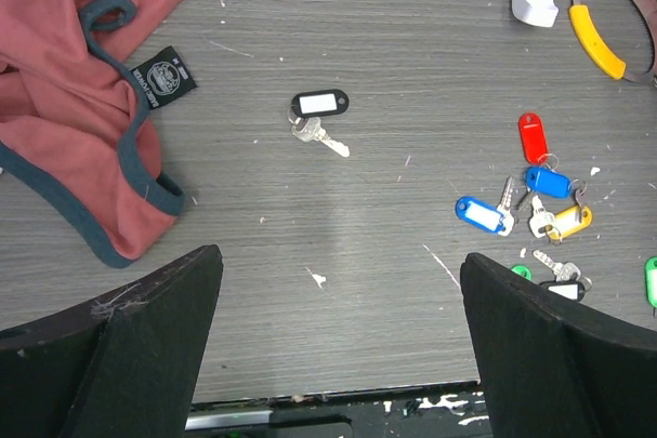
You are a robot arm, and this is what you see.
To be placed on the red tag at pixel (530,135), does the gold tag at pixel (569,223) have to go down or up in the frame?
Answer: up
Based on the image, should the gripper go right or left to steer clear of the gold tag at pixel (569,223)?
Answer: left
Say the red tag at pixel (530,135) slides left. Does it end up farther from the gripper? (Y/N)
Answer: N
